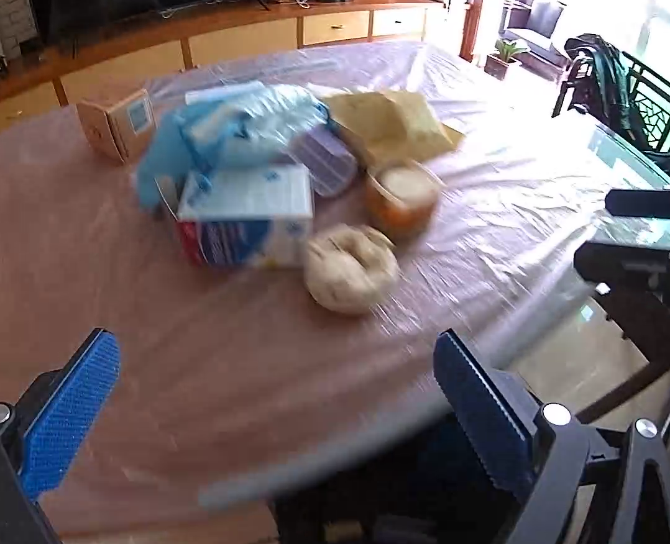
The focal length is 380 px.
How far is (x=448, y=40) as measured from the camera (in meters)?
2.20

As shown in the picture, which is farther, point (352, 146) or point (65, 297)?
point (352, 146)

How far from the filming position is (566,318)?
210 mm

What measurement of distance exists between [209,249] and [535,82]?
3.04m

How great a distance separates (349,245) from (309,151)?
8.4 cm

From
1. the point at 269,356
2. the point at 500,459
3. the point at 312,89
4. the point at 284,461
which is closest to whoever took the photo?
the point at 500,459

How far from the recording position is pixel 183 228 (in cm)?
19.9

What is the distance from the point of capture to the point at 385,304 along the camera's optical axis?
0.23 metres

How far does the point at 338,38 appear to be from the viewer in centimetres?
173.5

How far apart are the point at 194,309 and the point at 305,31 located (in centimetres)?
182.7

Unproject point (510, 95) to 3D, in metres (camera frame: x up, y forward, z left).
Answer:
(0.225, 0.435, -0.246)

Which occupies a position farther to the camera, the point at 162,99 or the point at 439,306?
the point at 162,99

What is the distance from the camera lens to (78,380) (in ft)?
0.26

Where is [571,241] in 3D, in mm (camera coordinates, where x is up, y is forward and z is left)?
(20, 276, -201)

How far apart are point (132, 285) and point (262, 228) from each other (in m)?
0.09

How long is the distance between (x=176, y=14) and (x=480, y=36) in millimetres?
2027

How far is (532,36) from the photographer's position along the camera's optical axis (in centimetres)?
243.1

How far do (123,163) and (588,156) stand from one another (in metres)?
0.50

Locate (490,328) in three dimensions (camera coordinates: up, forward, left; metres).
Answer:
(-0.036, 0.223, -0.098)

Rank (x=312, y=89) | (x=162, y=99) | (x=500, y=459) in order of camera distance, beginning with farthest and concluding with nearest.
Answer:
(x=162, y=99) → (x=312, y=89) → (x=500, y=459)

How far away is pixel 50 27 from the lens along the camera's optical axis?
100.5 cm

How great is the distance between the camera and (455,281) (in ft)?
0.80
